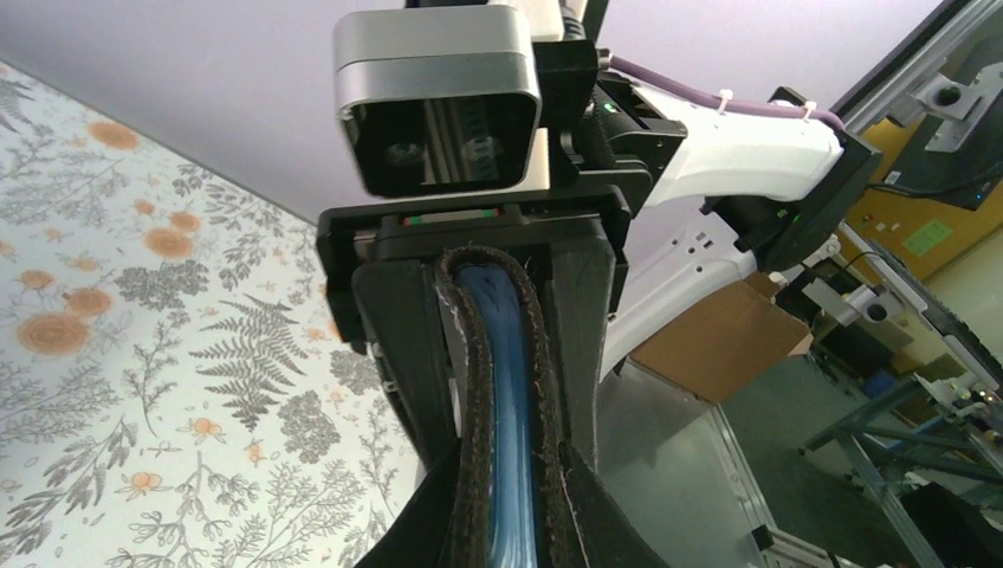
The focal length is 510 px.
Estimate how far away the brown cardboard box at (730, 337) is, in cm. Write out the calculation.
Physical size: about 23.2 cm
Opposite edges: (668, 382), (776, 305)
Apparent size = sqrt((776 - 668)^2 + (382 - 305)^2) = 133 px
Depth = focal length * physical size / apparent size = 510 * 23.2 / 133 = 89.0 cm
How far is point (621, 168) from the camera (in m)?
0.23
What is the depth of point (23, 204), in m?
0.45
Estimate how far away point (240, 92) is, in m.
0.65
